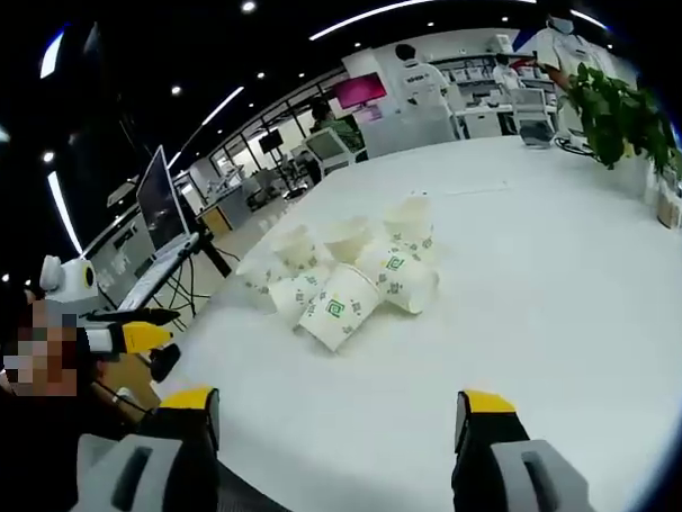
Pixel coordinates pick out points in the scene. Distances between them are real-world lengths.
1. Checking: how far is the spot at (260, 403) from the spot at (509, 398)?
Roughly 26.2 centimetres.
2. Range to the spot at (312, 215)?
Roughly 70.8 centimetres.
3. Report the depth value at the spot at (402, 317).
Roughly 26.1 centimetres.
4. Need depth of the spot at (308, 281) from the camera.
Roughly 30.1 centimetres.
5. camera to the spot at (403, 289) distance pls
Roughly 23.5 centimetres.
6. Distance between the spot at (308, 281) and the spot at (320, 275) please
Roughly 1.8 centimetres.
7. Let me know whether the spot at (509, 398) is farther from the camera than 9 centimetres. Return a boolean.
True
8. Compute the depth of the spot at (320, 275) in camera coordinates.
Roughly 31.0 centimetres.
